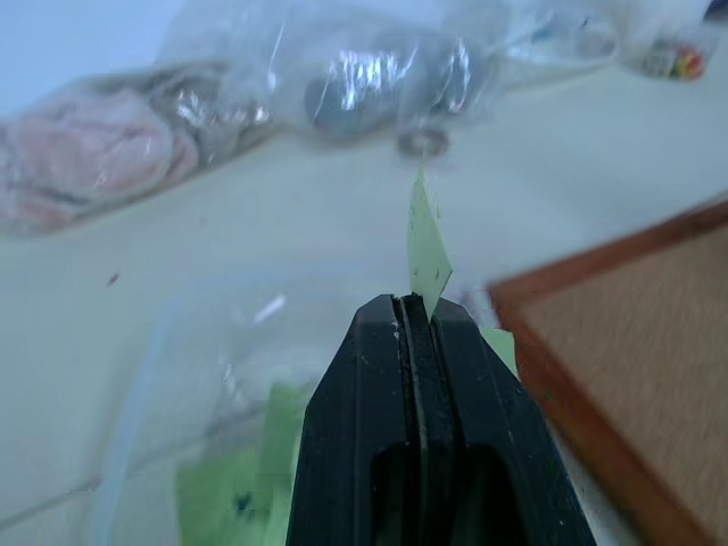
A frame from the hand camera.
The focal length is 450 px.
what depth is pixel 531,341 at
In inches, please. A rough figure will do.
About 10in.

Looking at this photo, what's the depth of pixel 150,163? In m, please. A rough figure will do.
About 0.33m.

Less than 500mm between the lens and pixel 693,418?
Yes.

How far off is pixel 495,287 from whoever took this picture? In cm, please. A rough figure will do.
About 27cm.

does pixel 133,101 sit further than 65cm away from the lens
No.

